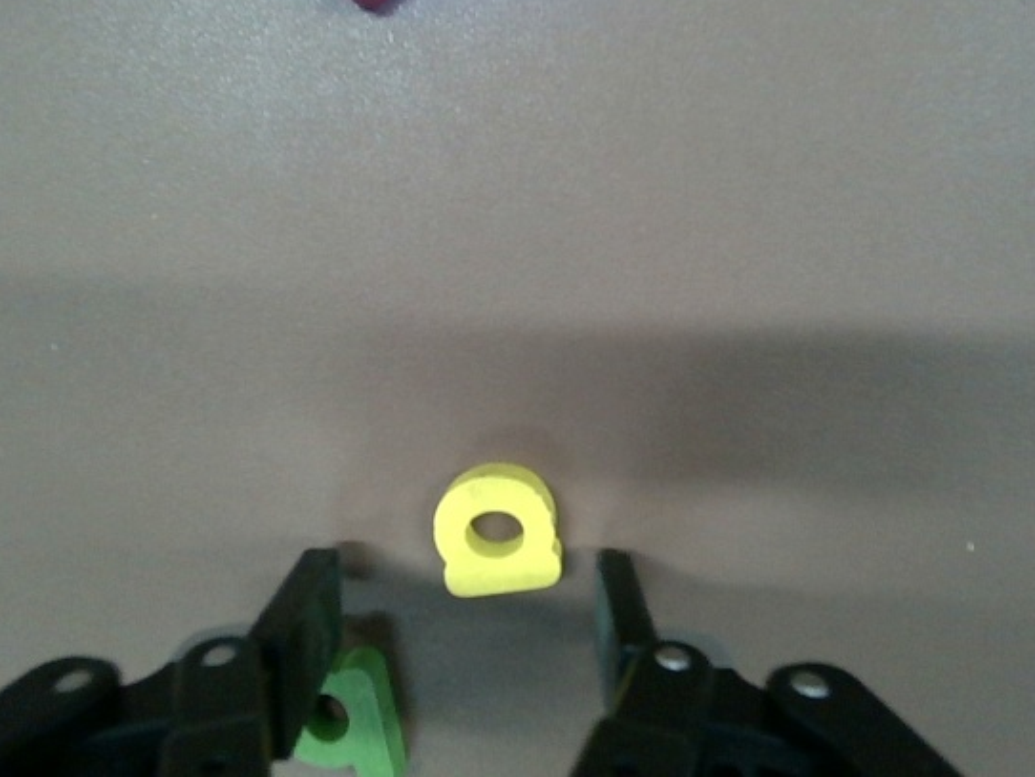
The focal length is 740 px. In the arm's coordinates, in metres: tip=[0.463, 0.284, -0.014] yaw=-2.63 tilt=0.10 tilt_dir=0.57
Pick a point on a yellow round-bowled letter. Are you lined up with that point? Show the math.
Yellow round-bowled letter: pixel (499, 531)
Where the gripper would land: (471, 590)
Gap right in the picture ≈ 0.007 m
Gap up in the picture ≈ 0.016 m
Picture right, in the arm's axes = (cos(yaw), sin(yaw)) = (cos(-2.63), sin(-2.63)) = (-0.872, -0.490)
Picture up, in the arm's axes = (-sin(yaw), cos(yaw)) = (0.490, -0.872)
Move = gap right · picture right + gap up · picture up = 0.007 · (-0.872, -0.490) + 0.016 · (0.490, -0.872) = (0.002, -0.017) m
Goal = tip + move = (0.463, 0.284) + (0.002, -0.017) = (0.465, 0.267) m
Length of the move = √(0.002² + (-0.017)²) = 0.017 m
Lined up (within 0.02 m)? 0.017 < 0.02, so yes
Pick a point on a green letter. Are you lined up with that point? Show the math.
Green letter: pixel (352, 722)
Where the gripper would land: (471, 590)
Gap right in the picture ≈ -0.024 m
Gap up in the picture ≈ -0.025 m
Picture right, in the arm's axes = (cos(yaw), sin(yaw)) = (cos(-2.63), sin(-2.63)) = (-0.872, -0.490)
Picture up, in the arm's axes = (-sin(yaw), cos(yaw)) = (0.490, -0.872)
Move = gap right · picture right + gap up · picture up = -0.024 · (-0.872, -0.490) + (-0.025) · (0.490, -0.872) = (0.009, 0.034) m
Goal = tip + move = (0.463, 0.284) + (0.009, 0.034) = (0.472, 0.318) m
Length of the move = √(0.009² + 0.034²) = 0.035 m
Lined up (within 0.02 m)? 0.035 ≥ 0.02, so no
